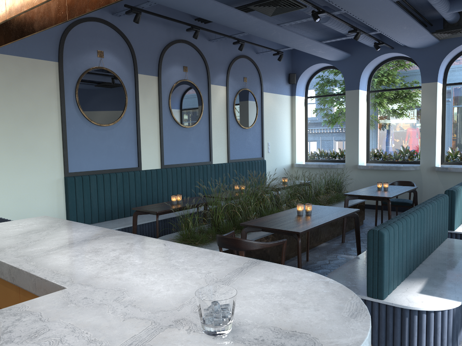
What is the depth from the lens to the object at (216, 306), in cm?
104.5
